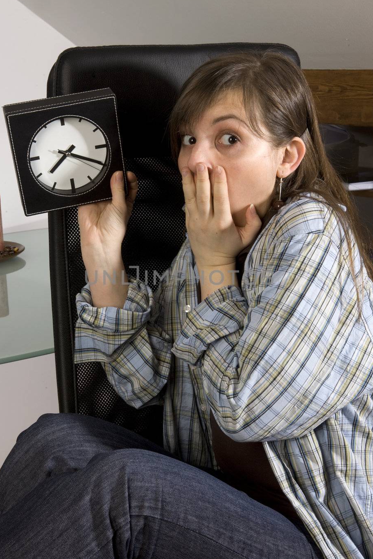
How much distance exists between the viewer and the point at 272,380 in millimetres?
845

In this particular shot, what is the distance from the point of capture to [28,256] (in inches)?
66.7

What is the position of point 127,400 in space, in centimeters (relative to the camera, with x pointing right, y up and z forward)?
(-10, -20, 110)

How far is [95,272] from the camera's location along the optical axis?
1057mm

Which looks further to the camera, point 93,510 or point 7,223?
point 7,223

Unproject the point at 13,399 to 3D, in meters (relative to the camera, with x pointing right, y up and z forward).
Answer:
(-0.57, -0.40, 2.15)

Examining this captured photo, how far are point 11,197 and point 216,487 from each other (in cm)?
141

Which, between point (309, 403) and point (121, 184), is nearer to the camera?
point (309, 403)

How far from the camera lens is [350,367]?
34.2 inches

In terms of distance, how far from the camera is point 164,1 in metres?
1.58

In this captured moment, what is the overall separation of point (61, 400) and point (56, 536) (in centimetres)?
37

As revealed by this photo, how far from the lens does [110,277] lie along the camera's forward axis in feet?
3.48

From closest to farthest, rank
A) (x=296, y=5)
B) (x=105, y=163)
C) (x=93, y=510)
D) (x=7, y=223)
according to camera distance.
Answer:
(x=93, y=510) → (x=105, y=163) → (x=296, y=5) → (x=7, y=223)

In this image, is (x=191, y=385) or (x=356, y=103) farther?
(x=356, y=103)

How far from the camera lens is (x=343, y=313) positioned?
879mm

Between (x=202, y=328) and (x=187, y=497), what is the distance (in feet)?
0.77

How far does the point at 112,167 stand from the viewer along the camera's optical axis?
40.5 inches

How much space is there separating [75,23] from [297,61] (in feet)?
3.21

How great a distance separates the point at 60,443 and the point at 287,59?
0.70 meters

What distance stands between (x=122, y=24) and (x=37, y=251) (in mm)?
669

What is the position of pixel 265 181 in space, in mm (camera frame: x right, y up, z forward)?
(121, 149, 989)

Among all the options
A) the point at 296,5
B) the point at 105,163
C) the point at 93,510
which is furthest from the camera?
the point at 296,5

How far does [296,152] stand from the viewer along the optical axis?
3.31 ft
